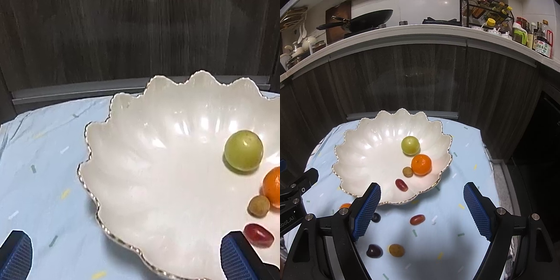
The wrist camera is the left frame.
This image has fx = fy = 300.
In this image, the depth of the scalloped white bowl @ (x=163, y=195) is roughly 32.7 cm.
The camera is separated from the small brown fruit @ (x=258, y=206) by 28.9 cm.
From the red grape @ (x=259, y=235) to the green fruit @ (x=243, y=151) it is 10.0 cm.
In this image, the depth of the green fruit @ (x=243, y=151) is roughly 32.3 cm.
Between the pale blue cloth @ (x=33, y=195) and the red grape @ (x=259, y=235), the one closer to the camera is the red grape.
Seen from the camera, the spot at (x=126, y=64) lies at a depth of 58.4 cm.
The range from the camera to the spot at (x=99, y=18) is 51.3 cm.
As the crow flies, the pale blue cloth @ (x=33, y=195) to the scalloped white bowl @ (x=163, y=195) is 15.4 cm.
